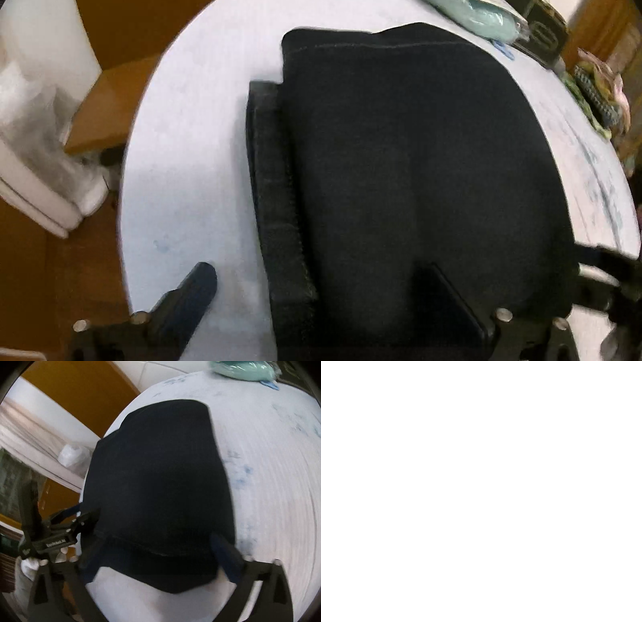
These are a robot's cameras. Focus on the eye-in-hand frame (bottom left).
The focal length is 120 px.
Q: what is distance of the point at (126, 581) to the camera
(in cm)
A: 15.3
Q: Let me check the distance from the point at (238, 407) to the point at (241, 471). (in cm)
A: 16.3
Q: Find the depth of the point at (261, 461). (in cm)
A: 12.0
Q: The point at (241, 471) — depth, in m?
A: 0.131
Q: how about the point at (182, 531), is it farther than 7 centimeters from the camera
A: yes
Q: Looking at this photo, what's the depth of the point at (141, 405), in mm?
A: 352
